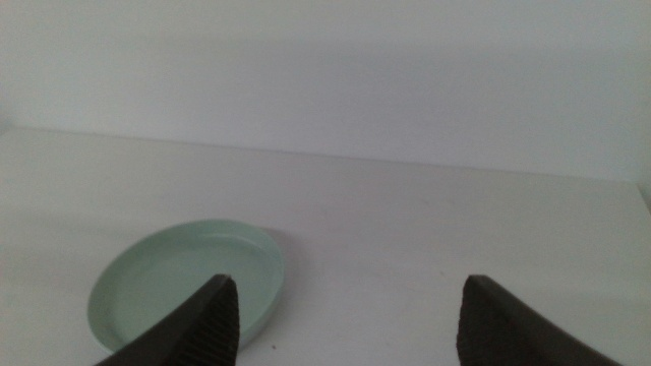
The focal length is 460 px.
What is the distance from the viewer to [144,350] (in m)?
0.080

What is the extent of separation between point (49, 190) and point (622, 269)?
2.371ft

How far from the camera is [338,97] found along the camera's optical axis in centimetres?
63.3

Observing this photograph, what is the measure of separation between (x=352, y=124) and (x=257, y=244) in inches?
9.10

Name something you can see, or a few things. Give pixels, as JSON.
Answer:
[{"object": "green bowl", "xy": [184, 288]}]

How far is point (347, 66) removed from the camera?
0.606m

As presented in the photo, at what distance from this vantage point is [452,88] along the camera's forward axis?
23.34 inches

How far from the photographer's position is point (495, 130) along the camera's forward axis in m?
0.609

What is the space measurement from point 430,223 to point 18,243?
0.501m

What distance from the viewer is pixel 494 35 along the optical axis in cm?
54.7

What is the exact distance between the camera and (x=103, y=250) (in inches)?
21.32

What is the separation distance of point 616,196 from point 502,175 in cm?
13.2

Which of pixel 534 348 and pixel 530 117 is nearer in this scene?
pixel 534 348

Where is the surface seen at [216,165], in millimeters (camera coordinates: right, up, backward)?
(-154, 30, -691)

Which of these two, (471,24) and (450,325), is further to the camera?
(471,24)

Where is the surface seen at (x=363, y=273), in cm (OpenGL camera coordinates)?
(4.7, -9.3, -48.3)

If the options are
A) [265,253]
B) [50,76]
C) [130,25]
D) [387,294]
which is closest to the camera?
[387,294]

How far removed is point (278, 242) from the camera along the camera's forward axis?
1.752 feet
